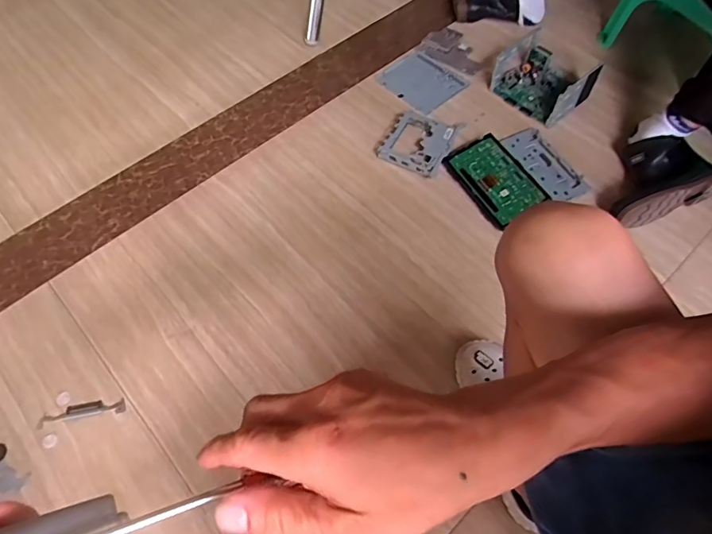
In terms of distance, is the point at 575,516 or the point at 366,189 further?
the point at 366,189

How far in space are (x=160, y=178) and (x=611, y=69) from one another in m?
1.049

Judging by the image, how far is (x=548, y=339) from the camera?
40.8 centimetres

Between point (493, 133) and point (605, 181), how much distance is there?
255mm

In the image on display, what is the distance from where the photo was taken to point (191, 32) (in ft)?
4.143

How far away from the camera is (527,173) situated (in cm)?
97.0

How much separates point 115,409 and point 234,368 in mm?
195

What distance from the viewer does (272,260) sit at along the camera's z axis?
913mm

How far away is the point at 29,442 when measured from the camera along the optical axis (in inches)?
29.77

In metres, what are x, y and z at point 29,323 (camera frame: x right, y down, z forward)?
(-0.586, 0.102, 0.855)

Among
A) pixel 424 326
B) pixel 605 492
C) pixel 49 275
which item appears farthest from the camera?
pixel 49 275

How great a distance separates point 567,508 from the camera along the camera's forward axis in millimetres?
439

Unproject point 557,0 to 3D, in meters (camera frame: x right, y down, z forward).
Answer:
(0.537, -0.711, 1.273)

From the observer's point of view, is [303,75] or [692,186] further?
[303,75]

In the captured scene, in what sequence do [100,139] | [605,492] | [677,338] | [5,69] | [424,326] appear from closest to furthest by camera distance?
1. [677,338]
2. [605,492]
3. [424,326]
4. [100,139]
5. [5,69]

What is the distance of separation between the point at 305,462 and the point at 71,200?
1003 mm

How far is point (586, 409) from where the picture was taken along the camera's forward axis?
258 millimetres

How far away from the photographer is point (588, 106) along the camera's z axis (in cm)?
106.5

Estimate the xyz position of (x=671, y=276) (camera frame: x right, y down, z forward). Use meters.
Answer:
(0.589, 0.017, 0.891)

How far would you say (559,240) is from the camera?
0.382m

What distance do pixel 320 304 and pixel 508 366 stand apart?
419mm

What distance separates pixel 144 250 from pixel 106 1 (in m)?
0.862
